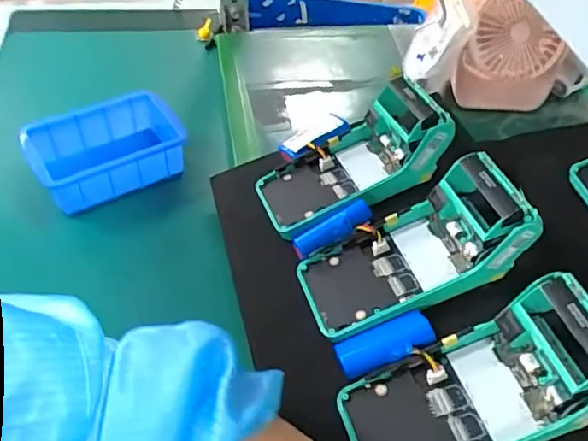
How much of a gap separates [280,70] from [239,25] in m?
0.10

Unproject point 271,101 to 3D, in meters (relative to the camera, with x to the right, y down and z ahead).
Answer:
(-0.028, -0.146, 0.652)

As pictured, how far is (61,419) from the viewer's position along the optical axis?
0.24 meters

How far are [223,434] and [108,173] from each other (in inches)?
12.31

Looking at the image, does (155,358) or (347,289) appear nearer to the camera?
(155,358)

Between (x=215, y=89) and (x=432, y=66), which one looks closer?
(x=432, y=66)

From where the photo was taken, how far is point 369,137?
1.613 feet

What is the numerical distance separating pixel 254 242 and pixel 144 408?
11.05 inches

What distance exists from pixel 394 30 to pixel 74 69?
0.46 metres

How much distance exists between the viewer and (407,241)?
427mm

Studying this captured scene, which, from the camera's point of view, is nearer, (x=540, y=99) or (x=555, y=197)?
(x=555, y=197)

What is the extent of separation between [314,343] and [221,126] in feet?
1.12

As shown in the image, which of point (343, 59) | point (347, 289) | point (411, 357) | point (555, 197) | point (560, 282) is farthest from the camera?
point (343, 59)

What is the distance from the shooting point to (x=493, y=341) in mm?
366

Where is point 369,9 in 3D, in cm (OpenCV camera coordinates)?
(15.8, -43.9, 111.4)

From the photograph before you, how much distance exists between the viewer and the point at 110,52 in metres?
0.74

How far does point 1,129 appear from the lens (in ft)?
2.67

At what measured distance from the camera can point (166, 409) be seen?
25.7cm

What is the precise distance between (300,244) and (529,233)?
0.17 metres

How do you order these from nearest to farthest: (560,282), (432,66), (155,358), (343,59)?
(155,358) → (560,282) → (432,66) → (343,59)

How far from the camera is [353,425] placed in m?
0.35

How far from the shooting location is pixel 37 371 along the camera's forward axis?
0.24 meters

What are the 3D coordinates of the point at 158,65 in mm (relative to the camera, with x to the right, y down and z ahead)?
(-185, -212, 730)
